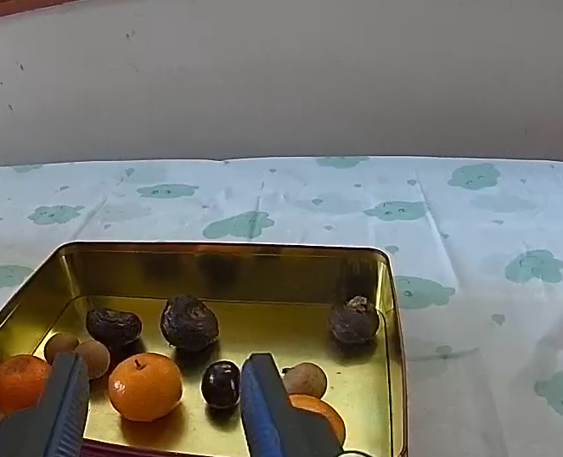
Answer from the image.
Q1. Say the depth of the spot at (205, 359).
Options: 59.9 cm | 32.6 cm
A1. 32.6 cm

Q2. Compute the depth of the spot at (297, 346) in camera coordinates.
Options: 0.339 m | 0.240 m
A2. 0.339 m

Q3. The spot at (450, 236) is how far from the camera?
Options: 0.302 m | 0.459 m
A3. 0.459 m

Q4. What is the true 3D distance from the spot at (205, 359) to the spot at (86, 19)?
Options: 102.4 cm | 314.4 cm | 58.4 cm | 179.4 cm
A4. 58.4 cm

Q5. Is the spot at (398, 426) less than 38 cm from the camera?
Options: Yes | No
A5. Yes

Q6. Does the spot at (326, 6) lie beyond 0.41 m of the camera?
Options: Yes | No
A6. Yes

